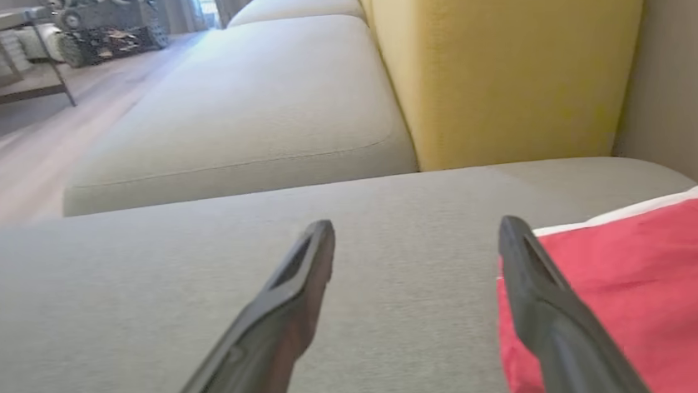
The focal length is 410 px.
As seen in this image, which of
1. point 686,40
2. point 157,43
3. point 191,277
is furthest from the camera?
point 157,43

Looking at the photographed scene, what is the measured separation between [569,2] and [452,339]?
0.443 metres

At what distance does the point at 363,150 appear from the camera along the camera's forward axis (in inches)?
25.78

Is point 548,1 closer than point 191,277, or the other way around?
point 191,277

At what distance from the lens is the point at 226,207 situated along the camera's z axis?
46.8 cm

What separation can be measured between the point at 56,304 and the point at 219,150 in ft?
1.139

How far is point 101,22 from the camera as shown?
10.115 feet

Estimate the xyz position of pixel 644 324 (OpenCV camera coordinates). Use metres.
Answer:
(0.164, 0.072, 0.205)

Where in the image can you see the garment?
(678, 299)

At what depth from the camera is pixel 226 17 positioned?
11.792 feet

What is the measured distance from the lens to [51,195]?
143.6 centimetres

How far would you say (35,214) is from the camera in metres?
1.344

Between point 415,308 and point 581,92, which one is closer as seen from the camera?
point 415,308

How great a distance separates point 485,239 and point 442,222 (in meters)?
0.046

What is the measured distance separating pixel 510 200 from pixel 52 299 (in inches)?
16.33

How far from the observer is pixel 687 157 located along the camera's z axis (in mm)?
462

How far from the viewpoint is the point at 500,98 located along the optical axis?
53.9 centimetres

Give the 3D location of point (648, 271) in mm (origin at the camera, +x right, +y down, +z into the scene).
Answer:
(180, 45, 222)
